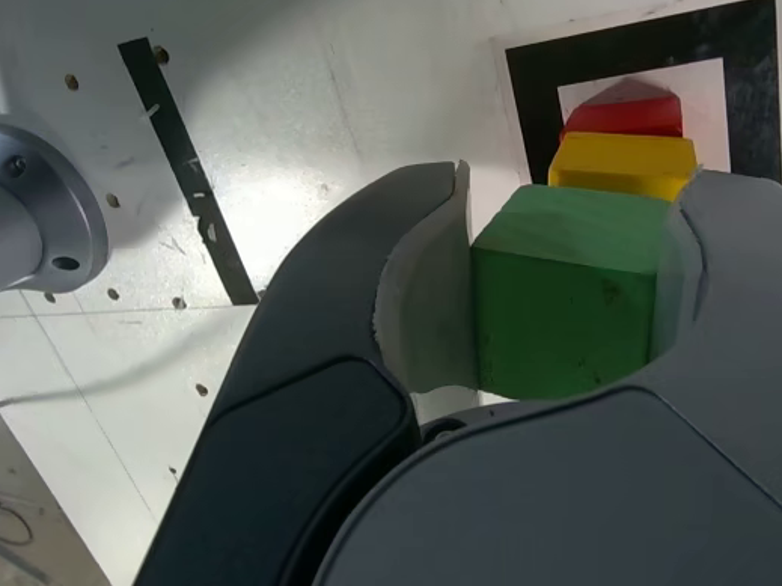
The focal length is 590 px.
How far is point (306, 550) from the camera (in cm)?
5.6
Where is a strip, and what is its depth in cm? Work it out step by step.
Pixel: (164, 118)
Edges: (132, 41), (245, 304)
Size in the image = sqrt((245 - 132)**2 + (304 - 41)**2) = 286 px
True size ~ 14.9 cm
Depth = focal length * true size / size in the image = 590 * 14.9 / 286 = 30.7 cm
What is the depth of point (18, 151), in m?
0.325
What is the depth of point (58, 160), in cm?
32.8
